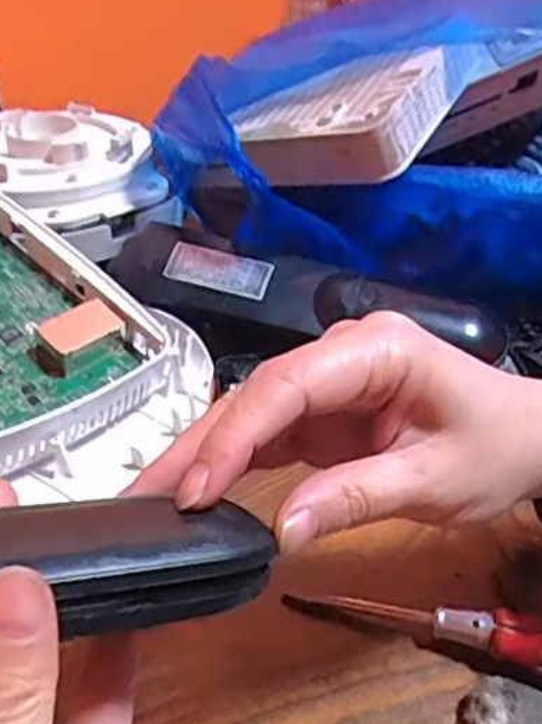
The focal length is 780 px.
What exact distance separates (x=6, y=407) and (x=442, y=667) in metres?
0.219

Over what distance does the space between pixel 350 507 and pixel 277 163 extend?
296 millimetres

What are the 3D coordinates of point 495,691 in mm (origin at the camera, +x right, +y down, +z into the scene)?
(77, 113, 259)

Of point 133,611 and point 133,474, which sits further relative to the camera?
point 133,474

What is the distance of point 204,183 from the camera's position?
1.617ft

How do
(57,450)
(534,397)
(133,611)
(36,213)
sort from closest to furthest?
1. (133,611)
2. (534,397)
3. (57,450)
4. (36,213)

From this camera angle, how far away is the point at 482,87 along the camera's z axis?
0.465m

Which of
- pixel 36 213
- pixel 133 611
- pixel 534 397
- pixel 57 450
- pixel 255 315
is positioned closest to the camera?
pixel 133 611

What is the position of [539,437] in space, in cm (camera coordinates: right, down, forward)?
(8.1, 2.3, 23.3)

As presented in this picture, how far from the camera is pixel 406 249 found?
0.452 metres

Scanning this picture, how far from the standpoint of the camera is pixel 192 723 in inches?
10.08

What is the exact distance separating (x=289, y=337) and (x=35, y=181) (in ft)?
0.610

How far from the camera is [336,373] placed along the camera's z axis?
20.2 centimetres

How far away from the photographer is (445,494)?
21.6 centimetres

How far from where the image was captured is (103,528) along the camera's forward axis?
0.631 feet

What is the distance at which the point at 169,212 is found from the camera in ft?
1.598

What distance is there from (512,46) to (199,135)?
0.187 metres

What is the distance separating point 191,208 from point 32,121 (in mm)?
120

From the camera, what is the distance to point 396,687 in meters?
0.269

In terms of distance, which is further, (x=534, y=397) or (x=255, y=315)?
(x=255, y=315)

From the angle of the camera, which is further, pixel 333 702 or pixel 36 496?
pixel 36 496

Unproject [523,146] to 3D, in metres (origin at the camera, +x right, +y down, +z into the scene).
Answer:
(0.166, -0.141, 0.529)

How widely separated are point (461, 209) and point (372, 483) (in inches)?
10.13
